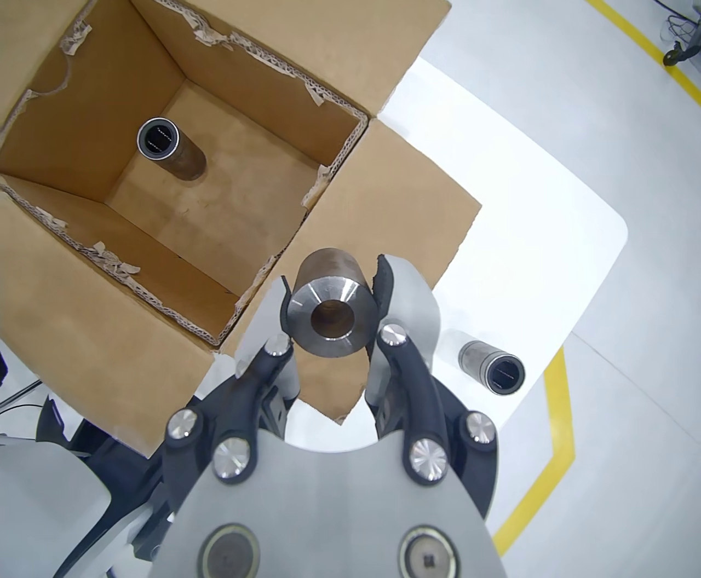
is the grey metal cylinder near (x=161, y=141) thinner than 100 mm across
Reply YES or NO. YES
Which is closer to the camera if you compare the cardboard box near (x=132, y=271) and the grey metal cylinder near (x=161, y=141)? cardboard box
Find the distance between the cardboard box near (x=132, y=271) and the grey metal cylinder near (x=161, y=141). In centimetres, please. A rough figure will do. 19
